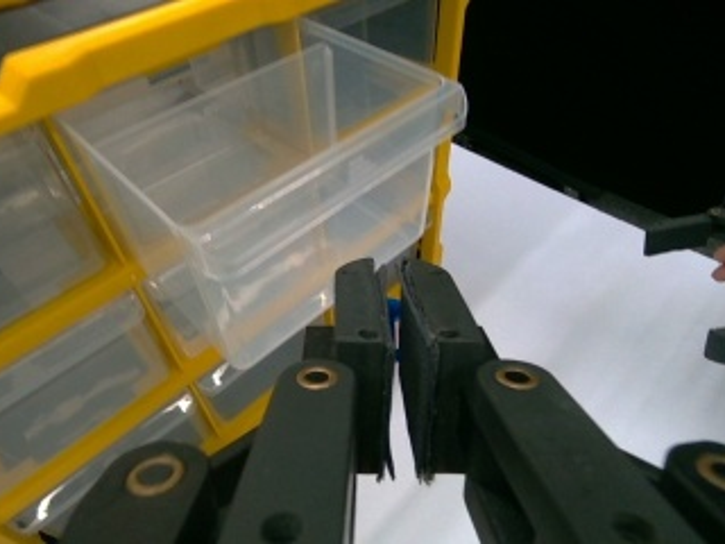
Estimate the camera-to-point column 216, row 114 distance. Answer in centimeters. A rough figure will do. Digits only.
20
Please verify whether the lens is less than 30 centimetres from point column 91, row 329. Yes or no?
Yes
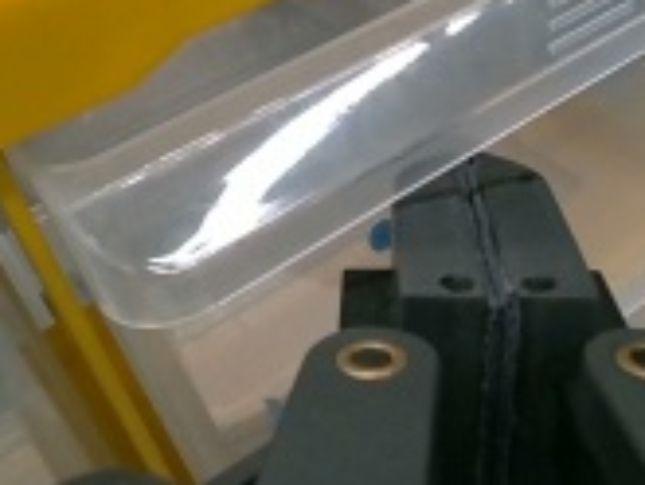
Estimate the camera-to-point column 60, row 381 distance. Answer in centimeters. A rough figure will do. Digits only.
10
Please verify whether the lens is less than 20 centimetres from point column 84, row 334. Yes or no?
Yes
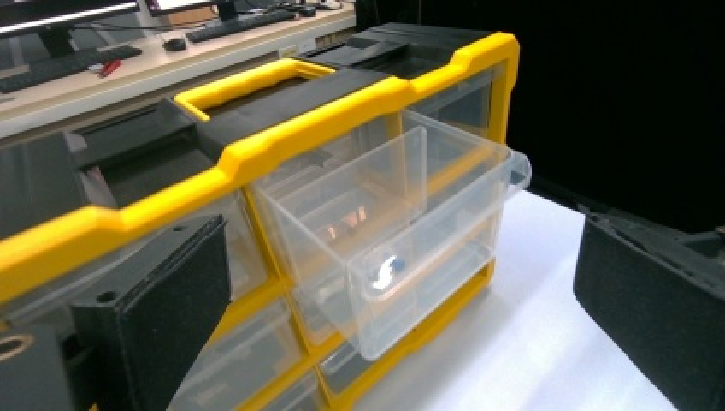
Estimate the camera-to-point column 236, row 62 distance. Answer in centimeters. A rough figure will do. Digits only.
134
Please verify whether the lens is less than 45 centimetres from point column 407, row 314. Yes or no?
Yes
